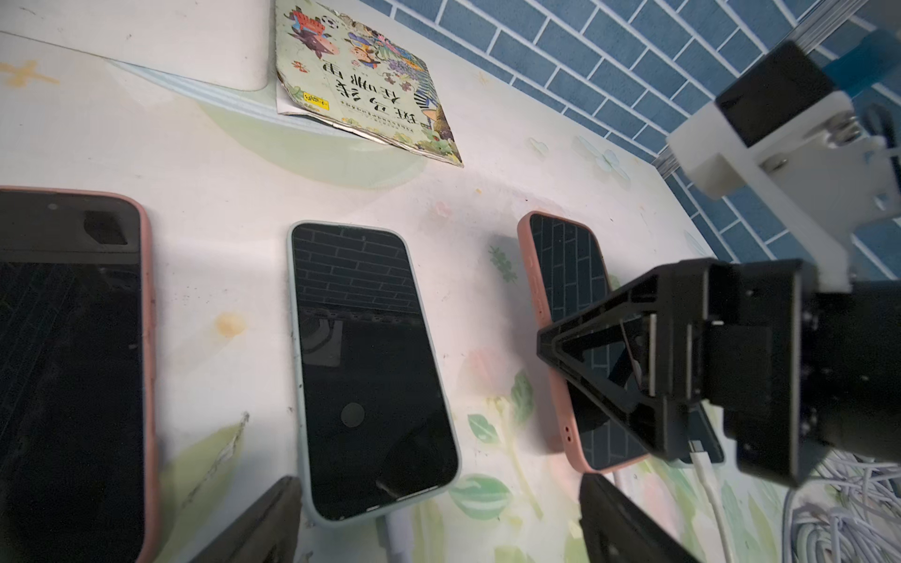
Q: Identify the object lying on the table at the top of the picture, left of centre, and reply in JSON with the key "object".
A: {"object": "book"}
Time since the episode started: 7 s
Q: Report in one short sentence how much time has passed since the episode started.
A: 7 seconds have passed since the episode started.
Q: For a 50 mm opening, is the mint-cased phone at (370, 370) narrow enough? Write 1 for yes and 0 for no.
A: 0
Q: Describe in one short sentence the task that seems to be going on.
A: Robot grippers seem to be handling phones and charging cables on a table.
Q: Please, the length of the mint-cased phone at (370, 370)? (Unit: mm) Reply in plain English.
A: It comes to about 146 mm.
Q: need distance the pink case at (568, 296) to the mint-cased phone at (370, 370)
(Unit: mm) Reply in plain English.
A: My estimate is 126 mm.
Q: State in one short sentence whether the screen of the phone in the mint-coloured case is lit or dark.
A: The screen of the mint-cased phone is dark.
